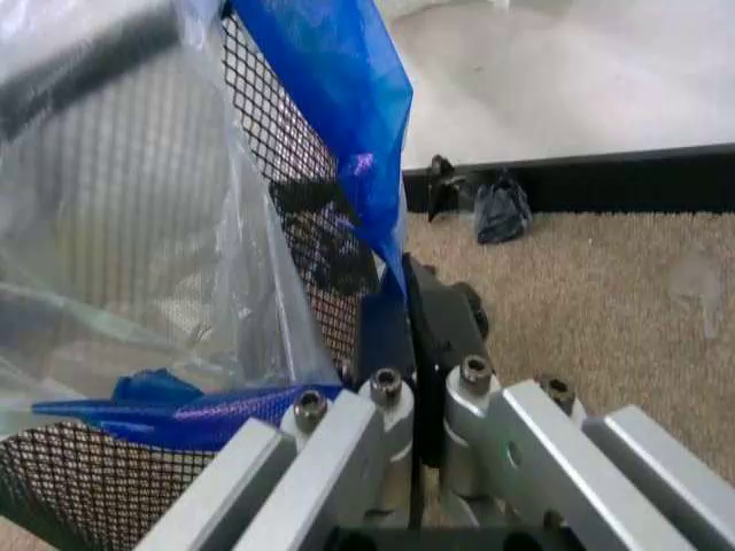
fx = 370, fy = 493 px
**Question:** Say the depth of point (488, 133). Give it in m. A rough figure will do. Number only.
**Answer:** 0.43

**Question:** I need the actual distance from point (439, 172) to point (590, 348), not the on-screen one. Give it in m. A rough figure will do. Number only.
**Answer:** 0.23

**Question:** So how far is point (666, 40) from point (488, 133)? Give it in m. A rough figure will do. Number only.
**Answer:** 0.16

**Question:** From where this photo was taken, how far away is point (439, 172)? Give it in m. A rough figure will do. Number only.
**Answer:** 0.47

**Question:** Checking: how far is point (590, 348) from my camera right now? Give it in m. A rough figure will do. Number only.
**Answer:** 0.31

**Question:** From the camera's viewpoint, is point (590, 350) closer in than point (431, 91)?
**Answer:** Yes

**Question:** Give the depth of point (727, 131) relative to the camera. Give it in m. A rough figure will do. Number only.
**Answer:** 0.31

